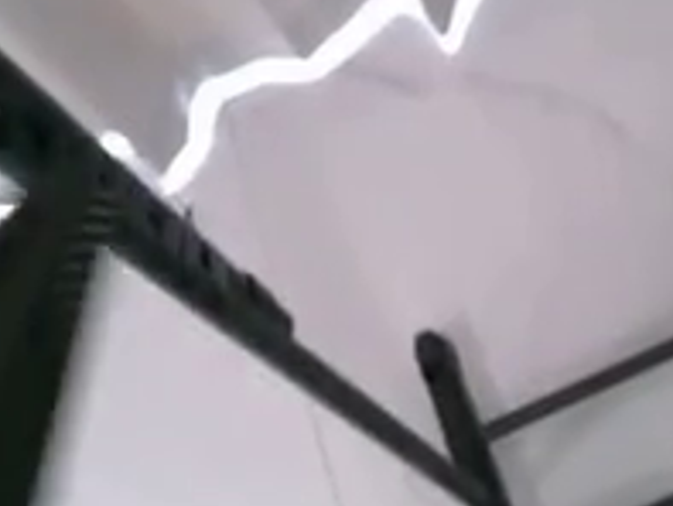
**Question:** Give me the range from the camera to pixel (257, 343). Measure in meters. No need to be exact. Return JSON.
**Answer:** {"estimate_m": 0.70}

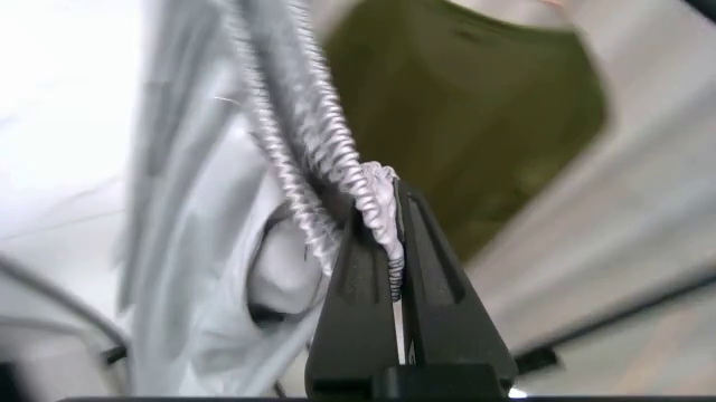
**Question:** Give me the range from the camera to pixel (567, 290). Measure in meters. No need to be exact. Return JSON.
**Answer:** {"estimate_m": 1.09}

